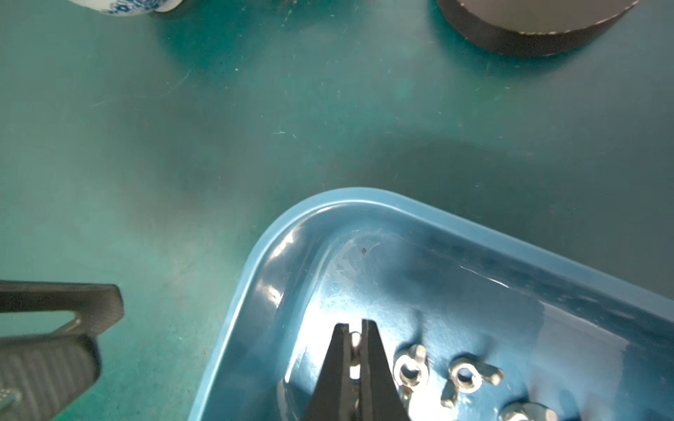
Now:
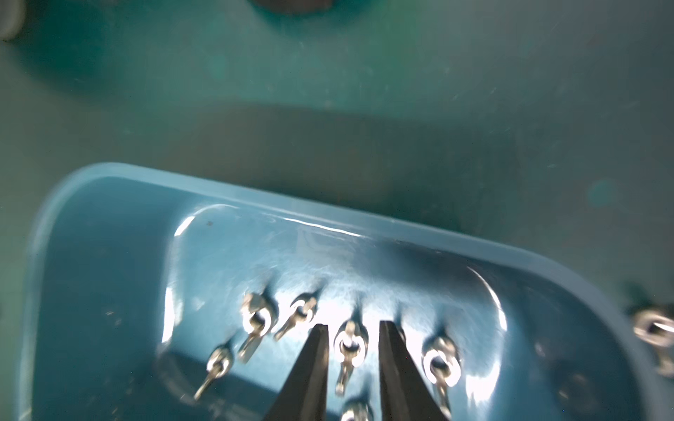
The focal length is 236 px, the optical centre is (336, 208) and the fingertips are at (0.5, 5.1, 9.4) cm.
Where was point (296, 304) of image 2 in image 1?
[461, 366]
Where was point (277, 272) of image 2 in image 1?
[437, 323]
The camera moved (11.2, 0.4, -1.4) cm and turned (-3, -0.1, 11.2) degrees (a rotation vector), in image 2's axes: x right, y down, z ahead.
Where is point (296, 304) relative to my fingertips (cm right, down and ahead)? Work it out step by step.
Match in image 1: (461, 366)
Lens distortion: small
Without the rotation = (461, 366) rotated by (3, 0.1, -11.2) degrees = (484, 323)
Shift in x = 484 - 296 = 188 px
Pixels from centre = 484 - 336 = 148 px
Depth = (focal length * move right - pixels from centre * move ahead) / shift = (236 * 11.2 - 148 * (-1.4)) / 188 = (2643.2 - (-207.2)) / 188 = 2850.4 / 188 = 15.2 cm
Right of the camera ≈ -2.6 cm
Down from the camera ≈ 5.7 cm
From the fingertips = (right, down, depth) - fingertips = (-2.6, 5.7, 15.2) - (0.5, 5.1, 9.4) = (-3.1, 0.6, 5.8) cm
Between the fingers? no
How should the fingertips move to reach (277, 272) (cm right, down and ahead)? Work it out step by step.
Match in image 1: (437, 323)
Lens distortion: small
Without the rotation = (437, 323) rotated by (3, 0.1, -11.2) degrees = (454, 287)
Shift in x = 454 - 277 = 177 px
Pixels from centre = 454 - 336 = 118 px
Depth = (focal length * move right - pixels from centre * move ahead) / shift = (236 * 11.2 - 118 * (-1.4)) / 177 = (2643.2 - (-165.2)) / 177 = 2808.4 / 177 = 15.9 cm
Right of the camera ≈ -4.0 cm
Down from the camera ≈ 4.0 cm
From the fingertips = (right, down, depth) - fingertips = (-4.0, 4.0, 15.9) - (0.5, 5.1, 9.4) = (-4.5, -1.1, 6.5) cm
Between the fingers? no
